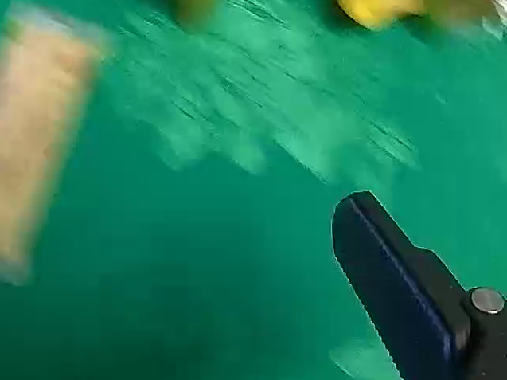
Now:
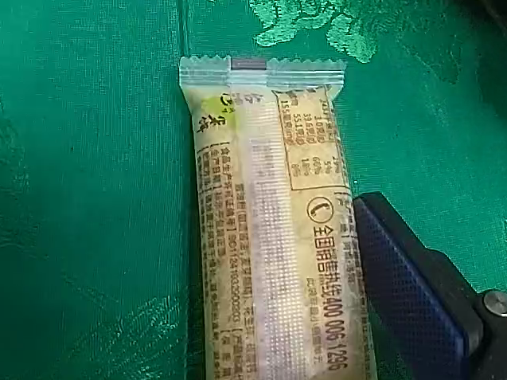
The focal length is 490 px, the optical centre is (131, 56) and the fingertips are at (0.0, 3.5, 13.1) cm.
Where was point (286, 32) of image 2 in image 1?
[192, 153]
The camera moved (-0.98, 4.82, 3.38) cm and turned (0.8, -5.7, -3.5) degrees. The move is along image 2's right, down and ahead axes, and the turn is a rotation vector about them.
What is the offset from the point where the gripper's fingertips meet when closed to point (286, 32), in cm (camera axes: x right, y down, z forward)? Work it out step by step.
Match in image 1: (192, 153)
Lens distortion: small
Without the rotation = (192, 153) rotated by (-0.8, 5.7, 3.5) degrees = (236, 167)
Parallax in y = 167 − 32 = 135 px
Pixels from centre = 167 − 56 = 111 px
Depth = (focal length × move down − pixels from centre × move ahead) ÷ parallax = (490 × 4.82 − 111 × 3.38) ÷ 135 = (2361.8 − 375.18) ÷ 135 = 1986.62 ÷ 135 = 14.7 cm
Right of the camera ≈ 4.8 cm
Down from the camera ≈ -0.7 cm
From the fingertips = (right, down, depth) − fingertips = (4.8, -0.7, 14.7) − (0.0, 3.5, 13.1) = (4.8, -4.2, 1.6) cm
Between the fingers? no
